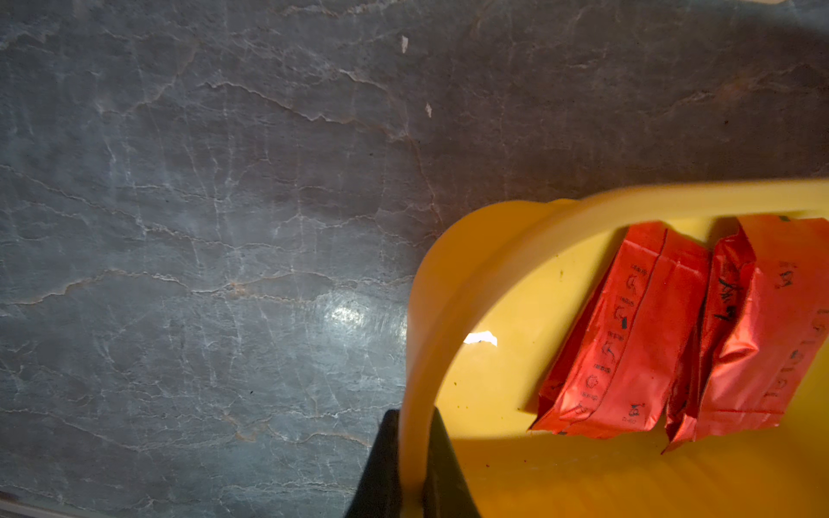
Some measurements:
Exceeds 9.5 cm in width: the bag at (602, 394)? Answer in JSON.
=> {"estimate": false}
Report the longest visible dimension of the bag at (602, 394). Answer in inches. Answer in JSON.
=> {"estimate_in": 3.8}
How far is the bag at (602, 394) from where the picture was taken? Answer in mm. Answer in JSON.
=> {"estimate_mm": 131}
